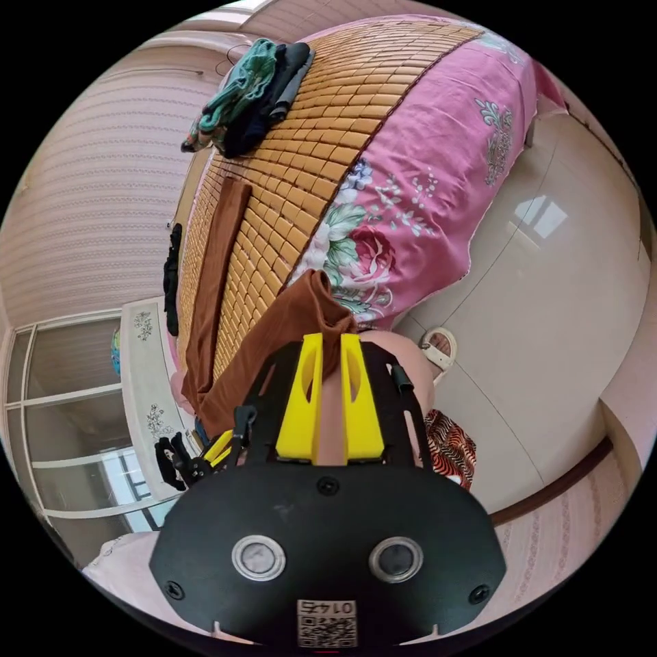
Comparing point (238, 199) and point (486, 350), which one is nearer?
point (238, 199)

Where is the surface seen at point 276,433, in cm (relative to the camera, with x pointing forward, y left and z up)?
(6.4, 2.0, -3.6)

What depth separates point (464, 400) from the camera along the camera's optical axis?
1.770 ft

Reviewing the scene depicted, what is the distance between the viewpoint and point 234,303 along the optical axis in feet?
1.137

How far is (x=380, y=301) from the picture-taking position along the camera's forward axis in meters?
0.203

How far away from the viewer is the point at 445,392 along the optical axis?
576 mm

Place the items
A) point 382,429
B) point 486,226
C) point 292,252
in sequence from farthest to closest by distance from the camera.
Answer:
point 486,226 > point 292,252 > point 382,429

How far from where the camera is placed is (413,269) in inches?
7.39

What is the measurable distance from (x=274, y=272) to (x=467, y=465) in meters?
0.735

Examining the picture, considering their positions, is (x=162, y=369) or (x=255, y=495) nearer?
(x=255, y=495)

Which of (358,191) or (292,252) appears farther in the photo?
(292,252)

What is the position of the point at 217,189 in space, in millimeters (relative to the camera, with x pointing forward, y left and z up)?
(396, 324, 420)

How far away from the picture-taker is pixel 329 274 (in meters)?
0.196

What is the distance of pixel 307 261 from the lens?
0.210m

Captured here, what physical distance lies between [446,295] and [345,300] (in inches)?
18.44

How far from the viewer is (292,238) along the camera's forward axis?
0.215m

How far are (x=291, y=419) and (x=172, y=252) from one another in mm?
1386

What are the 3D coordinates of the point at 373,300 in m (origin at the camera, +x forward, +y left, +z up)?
(0.200, -0.045, 0.038)

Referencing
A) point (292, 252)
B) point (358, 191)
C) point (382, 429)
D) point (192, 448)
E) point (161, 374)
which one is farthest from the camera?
point (161, 374)

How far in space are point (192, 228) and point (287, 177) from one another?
2.275ft

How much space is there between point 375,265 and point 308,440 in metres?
0.169

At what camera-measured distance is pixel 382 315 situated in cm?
21.7

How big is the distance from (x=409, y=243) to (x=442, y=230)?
4.4cm
